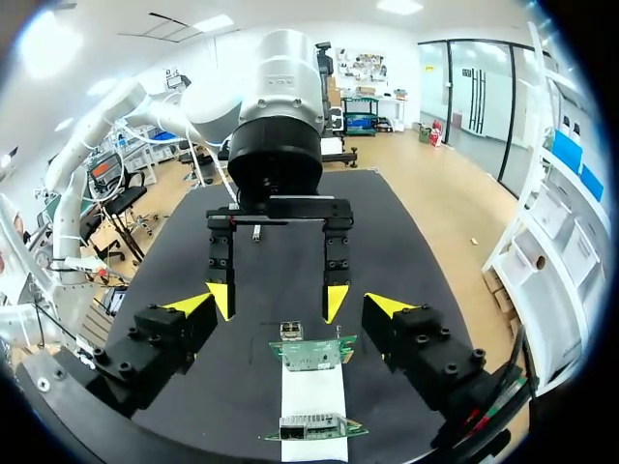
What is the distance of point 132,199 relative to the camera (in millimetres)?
1410

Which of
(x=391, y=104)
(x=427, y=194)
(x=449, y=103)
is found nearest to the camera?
(x=427, y=194)

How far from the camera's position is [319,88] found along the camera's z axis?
0.194 meters

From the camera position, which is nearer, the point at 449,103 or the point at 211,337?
the point at 211,337

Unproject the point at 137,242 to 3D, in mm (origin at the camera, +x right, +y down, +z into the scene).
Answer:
(-1731, 187, 1731)

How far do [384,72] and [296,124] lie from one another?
4.435 metres

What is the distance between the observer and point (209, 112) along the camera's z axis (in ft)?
0.771

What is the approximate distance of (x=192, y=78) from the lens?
2.786m

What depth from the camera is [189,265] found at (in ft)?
1.295

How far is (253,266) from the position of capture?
15.06 inches

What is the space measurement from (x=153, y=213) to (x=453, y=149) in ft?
16.404

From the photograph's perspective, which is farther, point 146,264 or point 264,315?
point 146,264

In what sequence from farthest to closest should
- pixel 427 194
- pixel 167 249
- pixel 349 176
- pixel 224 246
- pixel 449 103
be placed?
1. pixel 449 103
2. pixel 427 194
3. pixel 349 176
4. pixel 167 249
5. pixel 224 246

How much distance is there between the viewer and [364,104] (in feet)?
10.686

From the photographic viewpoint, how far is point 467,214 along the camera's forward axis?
1483 mm

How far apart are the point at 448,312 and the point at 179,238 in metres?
0.609

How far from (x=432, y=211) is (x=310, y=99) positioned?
1.863 meters

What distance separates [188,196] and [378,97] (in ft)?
13.191

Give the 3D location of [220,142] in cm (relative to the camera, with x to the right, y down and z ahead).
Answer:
(-12.5, -13.5, 29.8)

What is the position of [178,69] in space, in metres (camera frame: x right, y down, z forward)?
(-2.299, -3.042, 2.585)

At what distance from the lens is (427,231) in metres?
1.403

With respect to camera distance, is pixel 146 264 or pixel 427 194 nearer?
pixel 146 264

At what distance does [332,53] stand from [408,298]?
408.1 centimetres
